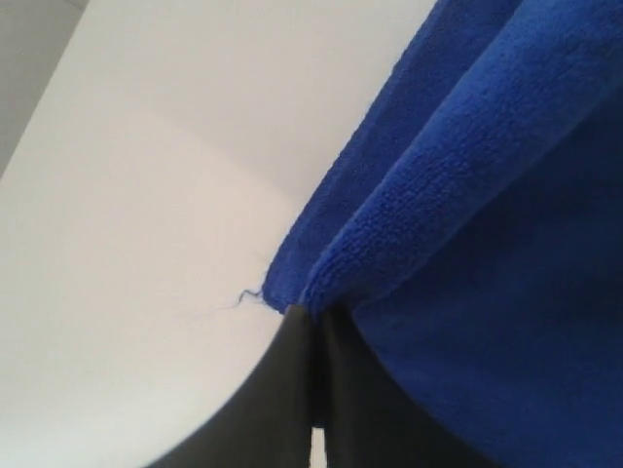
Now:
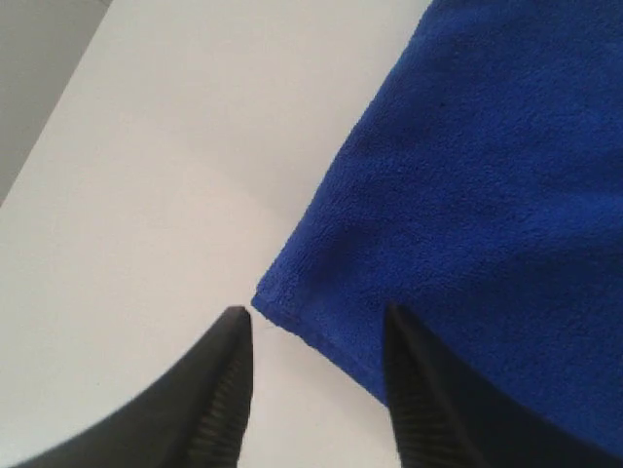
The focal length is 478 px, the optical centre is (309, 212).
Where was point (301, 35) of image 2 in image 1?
[261, 43]
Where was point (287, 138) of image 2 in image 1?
[252, 140]
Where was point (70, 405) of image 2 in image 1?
[59, 393]
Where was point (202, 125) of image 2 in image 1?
[174, 128]
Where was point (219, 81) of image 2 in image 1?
[188, 86]
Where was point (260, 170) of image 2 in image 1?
[228, 169]
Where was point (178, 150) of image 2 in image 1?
[152, 152]
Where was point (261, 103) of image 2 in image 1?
[227, 107]
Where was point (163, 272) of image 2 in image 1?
[141, 266]
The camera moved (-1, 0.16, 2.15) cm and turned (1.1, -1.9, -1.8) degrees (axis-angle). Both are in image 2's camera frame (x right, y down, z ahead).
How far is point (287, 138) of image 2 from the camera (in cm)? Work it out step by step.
In image 1: (252, 140)
Lens distortion: small
Without the rotation = (252, 140) rotated by (-1.1, 1.9, 1.8) degrees = (270, 148)
Shift in x = 270 - 287 = -17 px
Pixels from centre = 270 - 309 = -39 px
Depth = (focal length * move right - pixels from centre * move ahead) / shift = (478 * (-1) - (-39) * 2.15) / (-17) = (-478 - (-83.85)) / (-17) = -394.15 / (-17) = 23.2 cm
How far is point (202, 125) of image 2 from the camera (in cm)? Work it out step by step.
In image 1: (174, 128)
Lens distortion: small
Without the rotation = (174, 128) rotated by (-1.1, 1.9, 1.8) degrees = (194, 134)
Shift in y = 134 - 125 = 9 px, too small to triangulate
Depth by eye ≈ 25.8 cm
